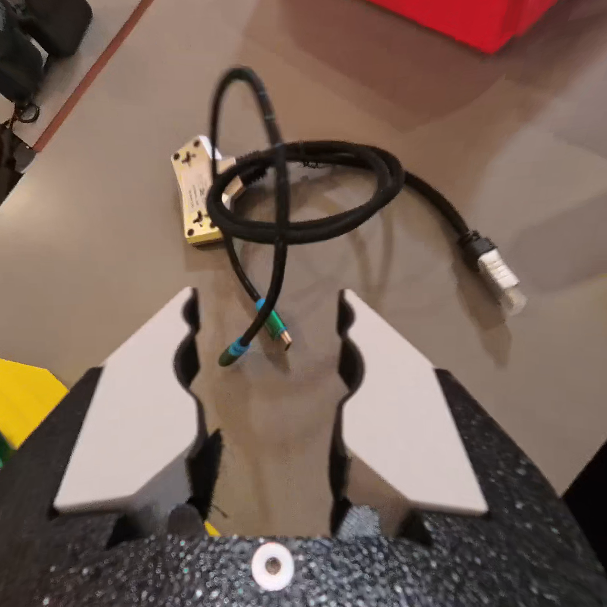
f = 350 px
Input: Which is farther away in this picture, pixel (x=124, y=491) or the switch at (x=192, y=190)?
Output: The switch at (x=192, y=190)
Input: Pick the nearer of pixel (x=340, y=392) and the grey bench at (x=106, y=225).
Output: Pixel (x=340, y=392)
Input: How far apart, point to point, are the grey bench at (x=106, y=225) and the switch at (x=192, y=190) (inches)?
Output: 4.5 inches
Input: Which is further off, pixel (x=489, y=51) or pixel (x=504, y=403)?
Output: Pixel (x=489, y=51)
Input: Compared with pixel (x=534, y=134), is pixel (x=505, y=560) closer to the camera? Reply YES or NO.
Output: YES
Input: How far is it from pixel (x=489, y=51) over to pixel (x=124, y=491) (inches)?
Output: 14.0 inches
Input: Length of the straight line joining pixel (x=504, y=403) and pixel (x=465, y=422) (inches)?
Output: 6.6 inches
